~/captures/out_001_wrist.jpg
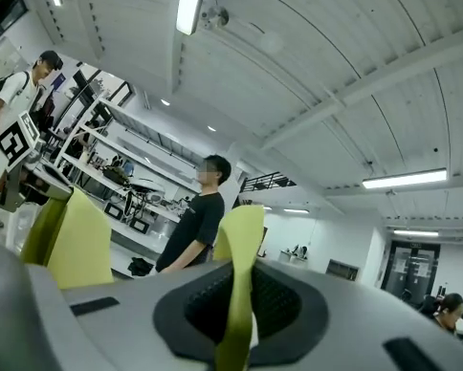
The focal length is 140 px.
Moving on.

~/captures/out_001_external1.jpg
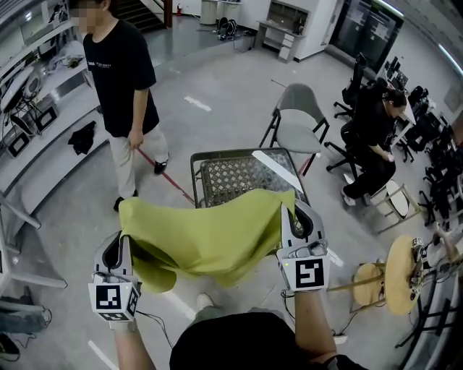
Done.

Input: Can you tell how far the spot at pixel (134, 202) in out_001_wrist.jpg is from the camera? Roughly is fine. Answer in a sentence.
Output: The spot at pixel (134, 202) in out_001_wrist.jpg sits about 5ft away.
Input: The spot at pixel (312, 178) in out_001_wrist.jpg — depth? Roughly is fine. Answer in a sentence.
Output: That's 10ft.
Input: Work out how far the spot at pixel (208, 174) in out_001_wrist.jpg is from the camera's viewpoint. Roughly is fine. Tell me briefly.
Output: Approximately 3ft.
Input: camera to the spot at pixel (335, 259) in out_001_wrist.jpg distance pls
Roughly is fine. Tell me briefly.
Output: 10ft, roughly.
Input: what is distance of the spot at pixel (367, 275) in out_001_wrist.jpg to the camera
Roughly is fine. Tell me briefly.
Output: Close to 8ft.
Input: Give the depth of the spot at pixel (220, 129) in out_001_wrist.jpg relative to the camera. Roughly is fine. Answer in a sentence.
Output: I'd say 8ft.
